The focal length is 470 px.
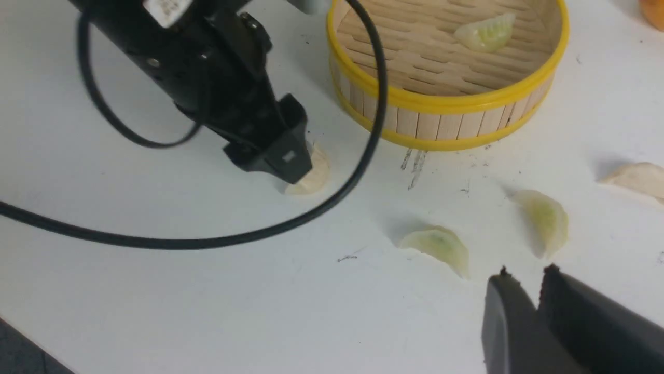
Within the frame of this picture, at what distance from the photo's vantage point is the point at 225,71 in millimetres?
272

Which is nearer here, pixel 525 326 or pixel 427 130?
pixel 525 326

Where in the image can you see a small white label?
(166,8)

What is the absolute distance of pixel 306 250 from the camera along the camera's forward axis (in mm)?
403

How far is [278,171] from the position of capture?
33.7cm

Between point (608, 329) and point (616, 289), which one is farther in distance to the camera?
point (616, 289)

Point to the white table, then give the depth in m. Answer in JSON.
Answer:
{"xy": [156, 311], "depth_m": 0.387}

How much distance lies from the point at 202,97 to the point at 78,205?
249 millimetres

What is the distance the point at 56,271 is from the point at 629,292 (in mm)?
473

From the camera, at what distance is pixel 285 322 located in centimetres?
37.4

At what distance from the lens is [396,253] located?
1.299ft

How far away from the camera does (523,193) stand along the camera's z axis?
0.41m

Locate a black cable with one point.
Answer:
(207, 241)

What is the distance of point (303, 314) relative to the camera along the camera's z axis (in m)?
0.38

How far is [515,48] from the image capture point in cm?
46.0

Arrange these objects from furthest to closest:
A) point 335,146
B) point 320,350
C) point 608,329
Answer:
point 335,146 > point 320,350 > point 608,329

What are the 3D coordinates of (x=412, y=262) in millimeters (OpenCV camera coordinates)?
(59, 55, 391)

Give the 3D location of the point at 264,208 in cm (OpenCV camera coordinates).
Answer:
(-7.0, 1.1, 42.7)

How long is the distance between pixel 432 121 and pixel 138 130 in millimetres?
298

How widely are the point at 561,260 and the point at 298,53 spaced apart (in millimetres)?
343

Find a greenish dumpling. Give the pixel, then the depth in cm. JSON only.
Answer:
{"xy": [438, 246], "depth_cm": 37.5}
